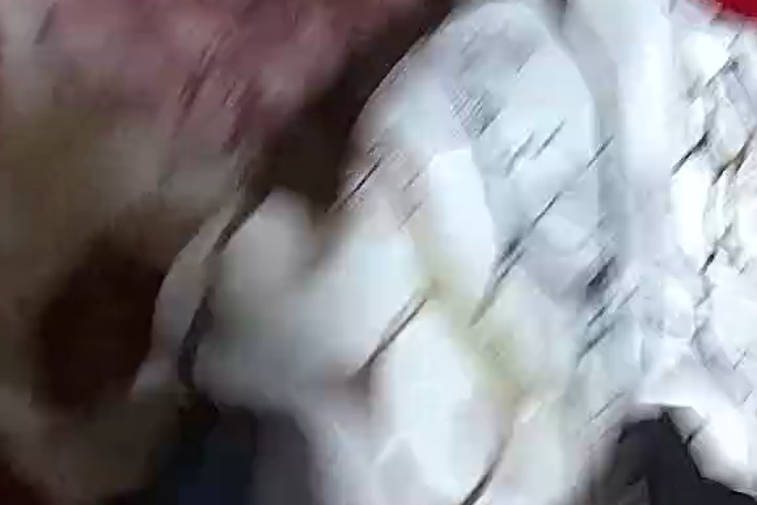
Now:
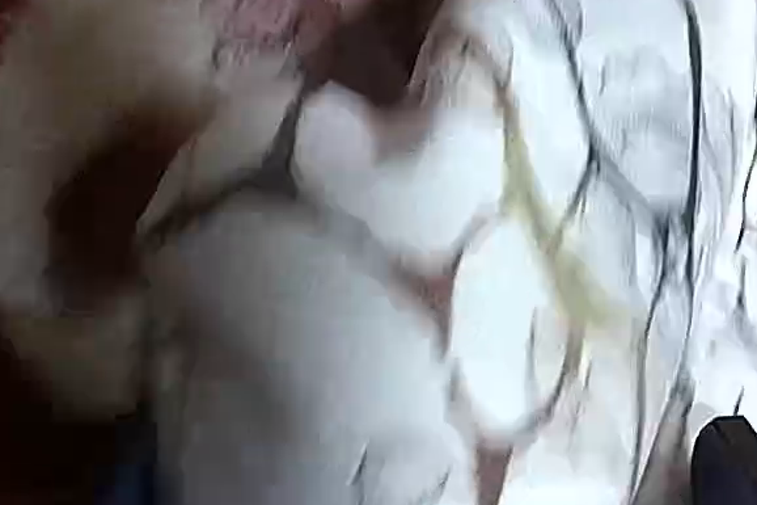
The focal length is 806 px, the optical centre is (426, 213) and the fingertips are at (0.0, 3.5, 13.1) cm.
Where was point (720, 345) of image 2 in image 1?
[678, 374]
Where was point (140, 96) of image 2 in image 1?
[99, 227]
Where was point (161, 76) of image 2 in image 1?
[117, 206]
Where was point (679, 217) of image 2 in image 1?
[590, 275]
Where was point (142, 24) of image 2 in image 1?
[94, 157]
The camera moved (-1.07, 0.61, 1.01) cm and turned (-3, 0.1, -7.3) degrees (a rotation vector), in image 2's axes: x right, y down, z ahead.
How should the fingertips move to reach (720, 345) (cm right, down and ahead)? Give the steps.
Match in image 1: (678, 374)
Lens distortion: too large to triangulate
Depth: about 14.7 cm
Right of the camera: about 5.7 cm
Down from the camera: about 2.5 cm
Offset = (right, down, depth) - fingertips = (5.7, 2.5, 14.7) - (0.0, 3.5, 13.1) = (5.7, -1.0, 1.6) cm
Would the fingertips close on that exact spot? no
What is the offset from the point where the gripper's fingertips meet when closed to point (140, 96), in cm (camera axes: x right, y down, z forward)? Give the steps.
Match in image 1: (99, 227)
Lens distortion: too large to triangulate
Depth: about 11.8 cm
Right of the camera: about -4.4 cm
Down from the camera: about -1.8 cm
Offset = (right, down, depth) - fingertips = (-4.4, -1.8, 11.8) - (0.0, 3.5, 13.1) = (-4.4, -5.3, -1.3) cm
Would the fingertips close on that exact spot? no
